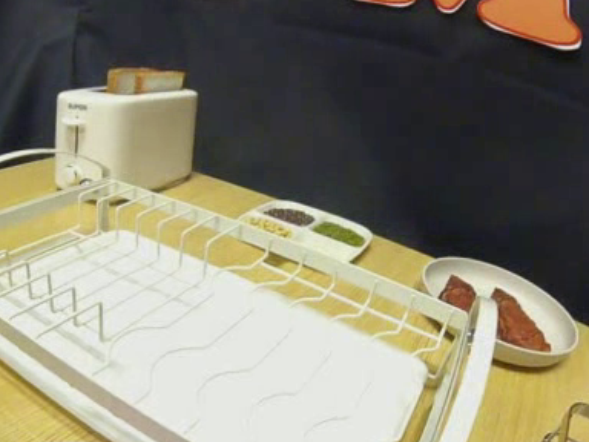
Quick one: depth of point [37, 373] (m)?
Maybe 0.264 meters.

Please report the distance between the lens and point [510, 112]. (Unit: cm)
The depth is 64.2 centimeters.

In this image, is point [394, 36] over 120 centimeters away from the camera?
No.

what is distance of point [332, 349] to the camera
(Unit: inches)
Estimated at 15.0 inches.

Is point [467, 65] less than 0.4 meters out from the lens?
No.

